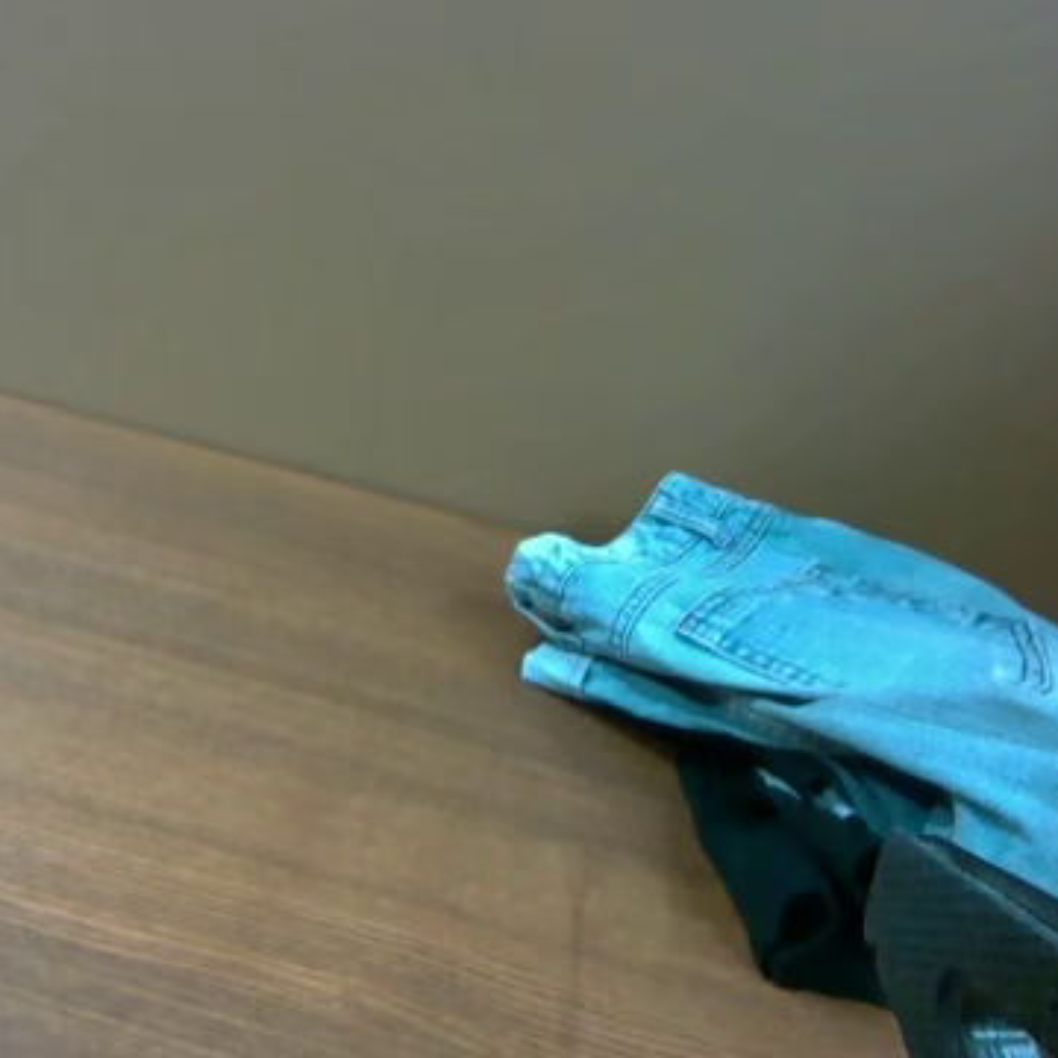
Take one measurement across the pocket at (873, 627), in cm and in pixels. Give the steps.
Real span ≈ 16.0 cm
Edges: (680, 627), (1033, 627)
Span in the image = 1033 - 680 = 353 px
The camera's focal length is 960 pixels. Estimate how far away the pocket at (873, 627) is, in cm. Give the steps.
Distance from the camera = focal length · real span / span in the image = 960 · 16.0 / 353 = 43.5 cm
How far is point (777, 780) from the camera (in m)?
0.386
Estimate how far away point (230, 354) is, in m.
0.600
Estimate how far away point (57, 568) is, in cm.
46.6
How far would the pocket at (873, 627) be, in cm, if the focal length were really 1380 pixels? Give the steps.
Distance from the camera = focal length · real span / span in the image = 1380 · 16.0 / 353 = 62.5 cm
